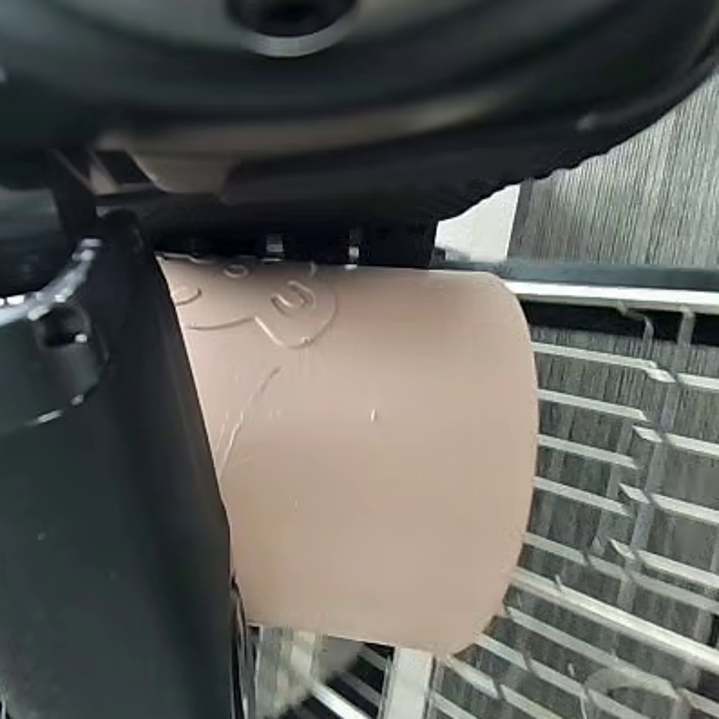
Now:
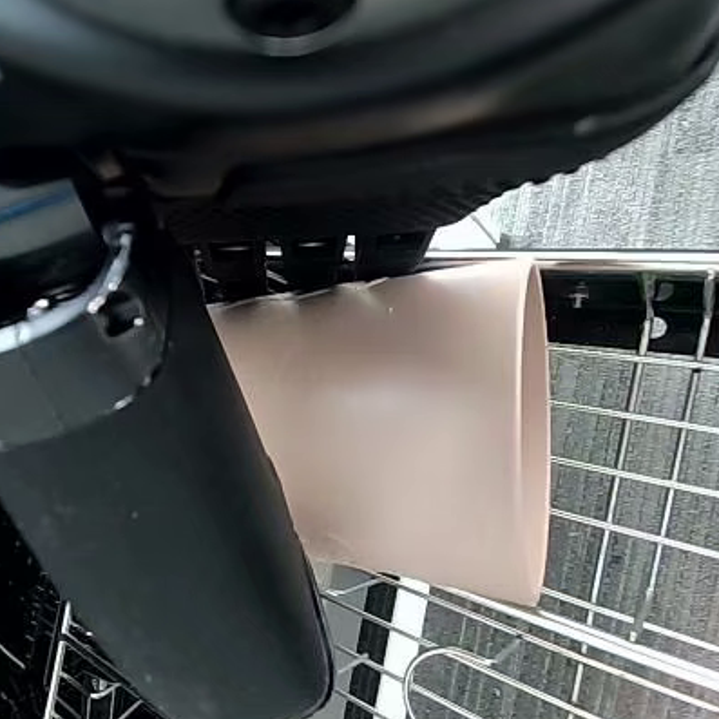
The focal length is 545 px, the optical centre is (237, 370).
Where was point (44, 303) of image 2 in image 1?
moved
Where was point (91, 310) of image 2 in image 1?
moved
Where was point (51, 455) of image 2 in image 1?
on the gripper
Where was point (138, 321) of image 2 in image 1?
moved
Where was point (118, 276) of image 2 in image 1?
moved
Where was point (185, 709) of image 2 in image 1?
on the gripper
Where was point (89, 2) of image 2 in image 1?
on the gripper
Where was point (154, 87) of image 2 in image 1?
on the gripper
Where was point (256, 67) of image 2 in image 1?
on the gripper
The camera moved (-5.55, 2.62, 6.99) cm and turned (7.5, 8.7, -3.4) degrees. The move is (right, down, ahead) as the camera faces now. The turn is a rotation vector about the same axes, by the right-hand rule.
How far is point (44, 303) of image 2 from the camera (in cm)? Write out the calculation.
Match in image 1: it moved, so can't triangulate
Depth by eye: about 5.8 cm
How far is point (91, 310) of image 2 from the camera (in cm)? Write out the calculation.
Match in image 1: it moved, so can't triangulate
Depth by eye: about 5.4 cm
